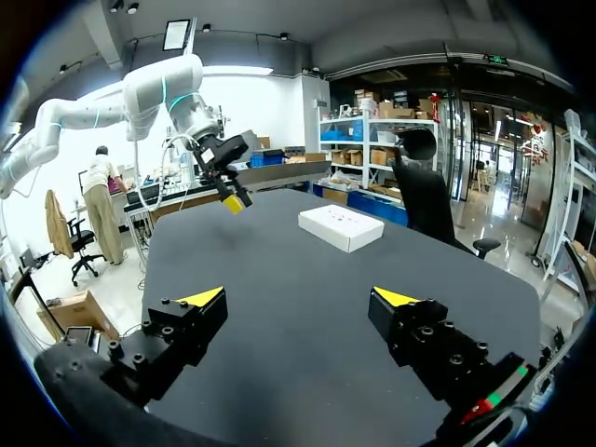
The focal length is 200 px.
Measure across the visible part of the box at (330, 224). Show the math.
Physical span ≈ 22.5 cm
Edges: (299, 213), (375, 240)
Span in pixels = √((375 − 299)² + (240 − 213)²) = 81 px
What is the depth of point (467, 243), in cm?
183.6
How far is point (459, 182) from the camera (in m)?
2.663
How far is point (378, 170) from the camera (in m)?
2.999
